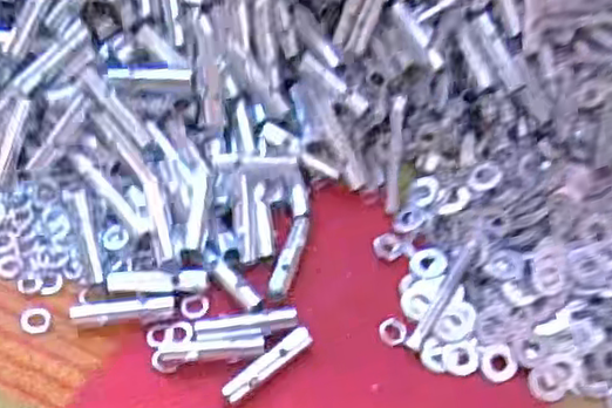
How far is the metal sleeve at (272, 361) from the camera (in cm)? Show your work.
Opposite edges: (224, 400), (309, 332)
Real size: about 4.6 cm
Size in pixels = sqrt((309 - 224)^2 + (400 - 332)^2) = 109 px
Focal length: about 770 px
Distance from the camera = focal length * real size / size in pixels = 770 * 4.6 / 109 = 32.5 cm
